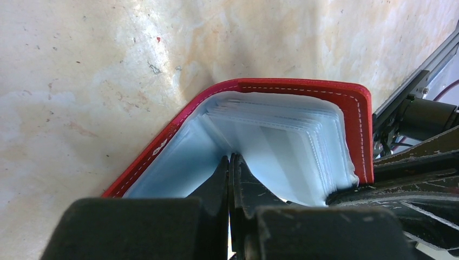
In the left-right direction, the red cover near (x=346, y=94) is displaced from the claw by 42 mm to the right.
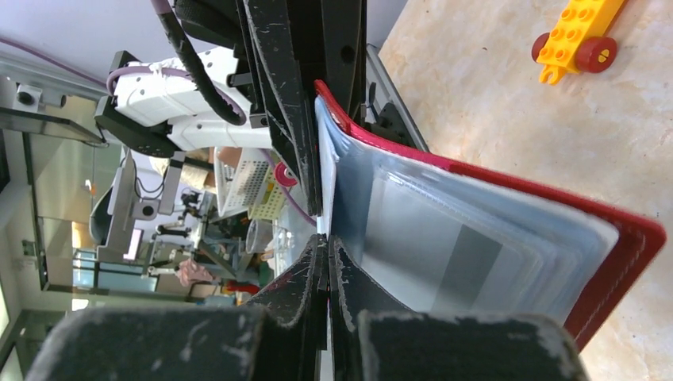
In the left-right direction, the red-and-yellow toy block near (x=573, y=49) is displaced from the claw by 197 mm to the right.
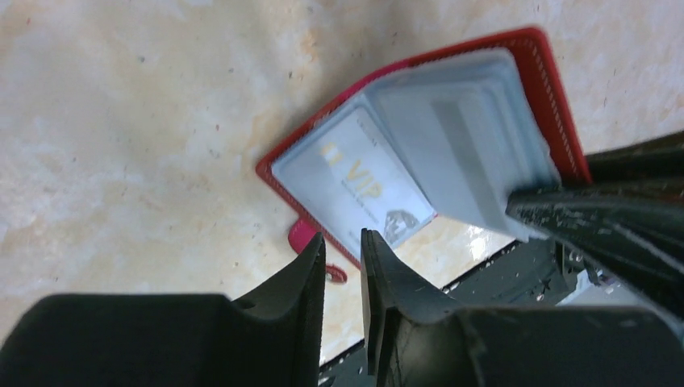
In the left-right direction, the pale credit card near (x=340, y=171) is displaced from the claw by 4 mm to the left.
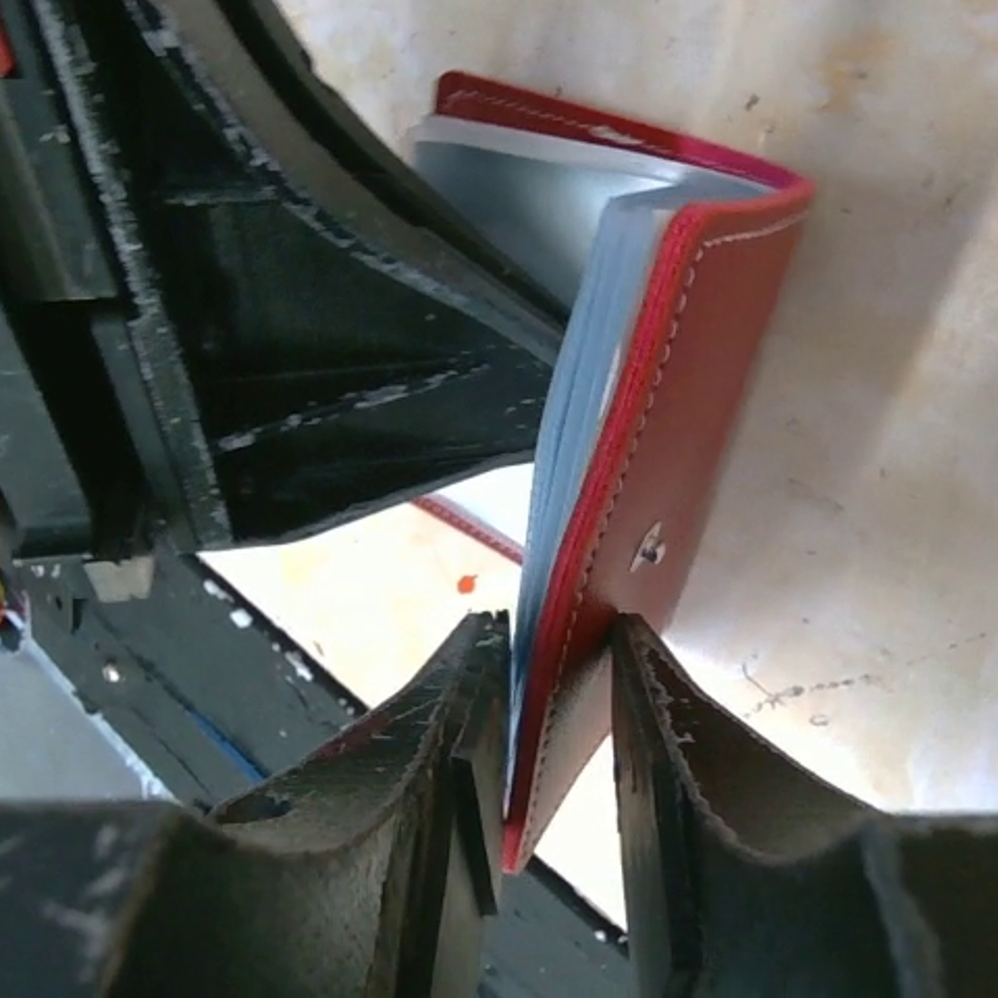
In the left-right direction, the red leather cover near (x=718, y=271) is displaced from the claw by 23 mm to the right.
